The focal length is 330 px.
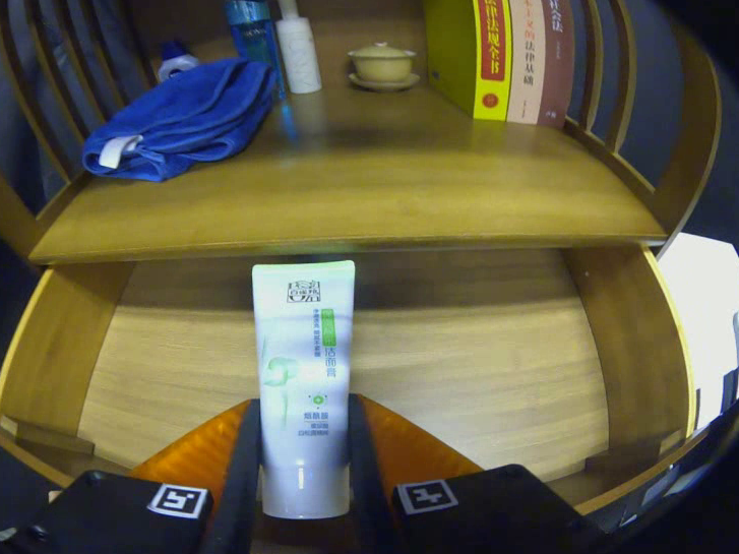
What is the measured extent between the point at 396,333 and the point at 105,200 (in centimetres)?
32.3

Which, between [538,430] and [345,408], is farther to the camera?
[538,430]

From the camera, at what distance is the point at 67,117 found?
21.4 cm

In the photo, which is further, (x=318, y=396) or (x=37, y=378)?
(x=37, y=378)

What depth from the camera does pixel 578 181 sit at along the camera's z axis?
0.24 metres

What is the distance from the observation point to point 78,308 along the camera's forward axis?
25.1 cm

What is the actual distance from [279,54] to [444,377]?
0.48 m

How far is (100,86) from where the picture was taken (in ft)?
0.82

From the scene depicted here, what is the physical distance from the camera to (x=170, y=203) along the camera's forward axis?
9.00 inches

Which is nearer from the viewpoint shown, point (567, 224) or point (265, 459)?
point (265, 459)

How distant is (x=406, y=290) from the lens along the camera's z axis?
341mm

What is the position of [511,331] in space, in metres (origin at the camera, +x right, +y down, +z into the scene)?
(0.143, 0.061, 0.307)

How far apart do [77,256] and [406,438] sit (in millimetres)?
284

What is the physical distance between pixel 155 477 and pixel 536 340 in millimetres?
327

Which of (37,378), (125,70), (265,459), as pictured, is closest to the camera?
(265,459)

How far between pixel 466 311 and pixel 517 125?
0.25 meters

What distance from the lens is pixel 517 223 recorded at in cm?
20.5

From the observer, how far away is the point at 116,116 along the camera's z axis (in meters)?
0.24

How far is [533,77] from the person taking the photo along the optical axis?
0.27m

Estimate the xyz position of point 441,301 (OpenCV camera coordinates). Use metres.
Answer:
(0.074, 0.028, 0.332)

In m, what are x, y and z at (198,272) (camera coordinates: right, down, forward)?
(-0.199, -0.005, 0.354)

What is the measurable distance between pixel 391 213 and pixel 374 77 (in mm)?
292

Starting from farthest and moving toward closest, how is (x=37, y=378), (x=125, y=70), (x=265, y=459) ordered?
(x=125, y=70) → (x=37, y=378) → (x=265, y=459)
